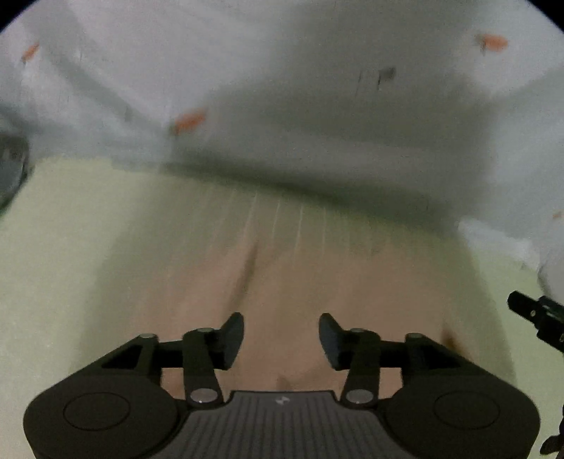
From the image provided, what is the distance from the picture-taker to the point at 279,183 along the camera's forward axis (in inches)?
17.03

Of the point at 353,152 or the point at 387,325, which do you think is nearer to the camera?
the point at 387,325

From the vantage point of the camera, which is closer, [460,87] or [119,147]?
[460,87]

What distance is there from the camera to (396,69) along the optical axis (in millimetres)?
266

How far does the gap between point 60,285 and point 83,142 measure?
1.077 feet

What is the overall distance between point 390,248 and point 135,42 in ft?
1.68

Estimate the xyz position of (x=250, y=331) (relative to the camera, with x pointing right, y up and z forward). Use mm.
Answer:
(-33, -86, 262)

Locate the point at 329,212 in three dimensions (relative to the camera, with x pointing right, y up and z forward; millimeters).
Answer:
(74, 56, 415)

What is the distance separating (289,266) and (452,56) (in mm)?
369

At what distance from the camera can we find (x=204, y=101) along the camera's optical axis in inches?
13.26

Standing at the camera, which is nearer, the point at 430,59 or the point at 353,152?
the point at 430,59

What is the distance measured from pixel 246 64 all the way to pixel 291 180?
203mm

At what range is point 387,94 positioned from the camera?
29.5cm

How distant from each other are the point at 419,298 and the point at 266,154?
1.039 ft

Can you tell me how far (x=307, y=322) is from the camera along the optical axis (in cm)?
28.2

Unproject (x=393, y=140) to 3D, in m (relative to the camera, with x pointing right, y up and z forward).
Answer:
(0.165, 0.159, 0.345)

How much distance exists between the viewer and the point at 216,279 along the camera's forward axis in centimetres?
29.7

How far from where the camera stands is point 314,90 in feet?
1.01

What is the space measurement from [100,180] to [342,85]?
41.3 centimetres

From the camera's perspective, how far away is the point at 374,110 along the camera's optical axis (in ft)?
1.04

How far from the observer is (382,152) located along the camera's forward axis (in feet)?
1.19
